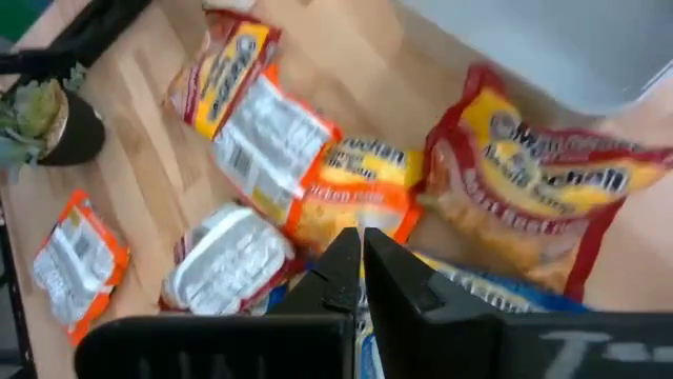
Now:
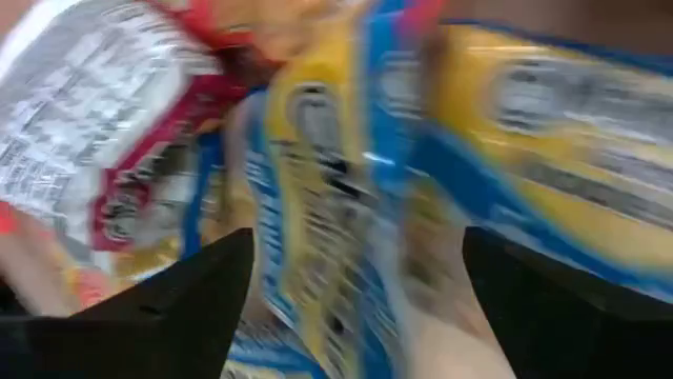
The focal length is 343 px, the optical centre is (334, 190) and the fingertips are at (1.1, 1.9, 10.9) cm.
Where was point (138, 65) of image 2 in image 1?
[267, 251]
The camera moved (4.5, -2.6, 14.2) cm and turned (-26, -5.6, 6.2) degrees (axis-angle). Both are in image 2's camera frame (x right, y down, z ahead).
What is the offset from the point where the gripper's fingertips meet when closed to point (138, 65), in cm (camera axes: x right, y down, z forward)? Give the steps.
Match in image 1: (267, 251)
Lens distortion: small
Corrected for the turn = (267, 251) rotated by (26, 5.6, -6.2) degrees = (299, 98)
Parallax in x = 299 - 138 = 161 px
Pixels from centre = 299 - 334 = -35 px
Depth = (focal length * move right - pixels from centre * move ahead) / parallax = (343 * 4.5 - (-35) * 14.2) / 161 = (1543.5 - (-497)) / 161 = 2040.5 / 161 = 12.7 cm
Right of the camera = (x - centre x) * depth / focal length = (138 - 334) * 12.7 / 343 = -7.3 cm
Down from the camera = (y - centre y) * depth / focal length = (65 - 190) * 12.7 / 343 = -4.6 cm
From the fingertips = (right, down, depth) - fingertips = (-7.3, -4.6, 12.7) - (1.1, 1.9, 10.9) = (-8.4, -6.5, 1.8) cm
Between the fingers? no
